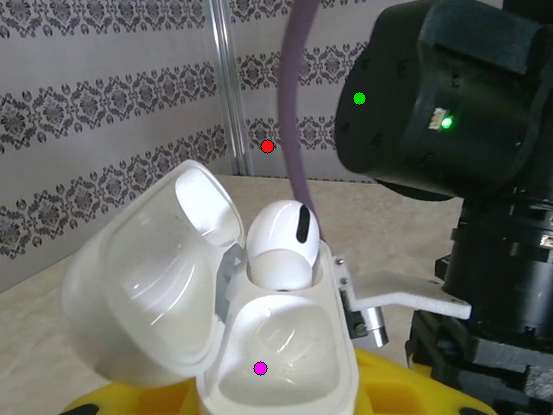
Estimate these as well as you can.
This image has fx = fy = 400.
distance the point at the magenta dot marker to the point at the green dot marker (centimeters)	13
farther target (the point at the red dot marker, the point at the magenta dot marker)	point at the red dot marker
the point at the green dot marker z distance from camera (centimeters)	17
